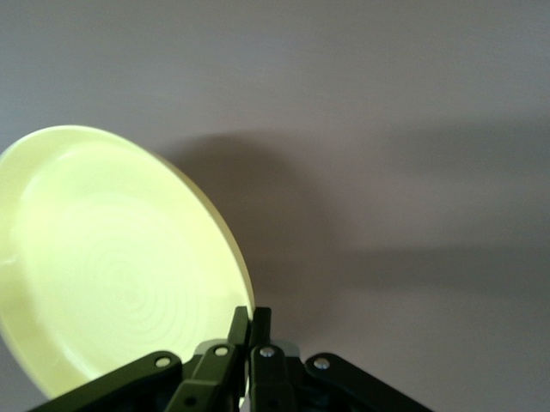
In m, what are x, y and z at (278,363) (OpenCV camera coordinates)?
(0.001, 0.053, 0.111)

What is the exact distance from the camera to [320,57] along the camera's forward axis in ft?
0.69

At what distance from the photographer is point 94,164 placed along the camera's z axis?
0.19 metres

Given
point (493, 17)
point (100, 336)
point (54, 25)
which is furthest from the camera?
point (54, 25)

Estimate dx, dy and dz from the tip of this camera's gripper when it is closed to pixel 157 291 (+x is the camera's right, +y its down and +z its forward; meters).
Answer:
(-0.062, -0.008, 0.039)

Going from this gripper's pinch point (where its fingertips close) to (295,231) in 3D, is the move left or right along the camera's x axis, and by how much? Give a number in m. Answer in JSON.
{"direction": "right", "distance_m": 0.024}

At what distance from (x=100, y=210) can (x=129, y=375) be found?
0.403ft

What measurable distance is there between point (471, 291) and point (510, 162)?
90 mm

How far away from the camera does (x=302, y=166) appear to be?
0.755ft

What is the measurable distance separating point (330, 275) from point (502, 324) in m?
0.12

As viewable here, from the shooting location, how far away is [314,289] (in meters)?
0.25

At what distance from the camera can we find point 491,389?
0.24 m

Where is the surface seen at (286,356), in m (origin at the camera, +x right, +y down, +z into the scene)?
(0.003, 0.055, 0.123)

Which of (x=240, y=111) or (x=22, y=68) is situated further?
(x=22, y=68)

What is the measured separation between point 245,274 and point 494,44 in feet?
0.62

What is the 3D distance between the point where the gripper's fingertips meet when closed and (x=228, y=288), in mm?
29

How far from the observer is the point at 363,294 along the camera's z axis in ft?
0.80

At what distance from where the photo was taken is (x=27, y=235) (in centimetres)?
21.2

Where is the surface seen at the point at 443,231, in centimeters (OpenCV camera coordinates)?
(11.1, 1.6, 22.1)

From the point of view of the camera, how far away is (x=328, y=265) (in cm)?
24.4

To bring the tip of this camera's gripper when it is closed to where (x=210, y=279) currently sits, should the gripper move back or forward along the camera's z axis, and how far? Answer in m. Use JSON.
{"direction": "forward", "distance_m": 0.024}

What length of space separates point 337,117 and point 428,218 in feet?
0.30

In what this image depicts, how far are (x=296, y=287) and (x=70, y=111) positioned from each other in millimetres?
224

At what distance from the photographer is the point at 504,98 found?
194mm

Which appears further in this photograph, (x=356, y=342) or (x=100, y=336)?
(x=356, y=342)

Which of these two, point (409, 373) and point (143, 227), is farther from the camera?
point (409, 373)

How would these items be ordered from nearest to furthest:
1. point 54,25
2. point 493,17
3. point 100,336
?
1. point 493,17
2. point 100,336
3. point 54,25
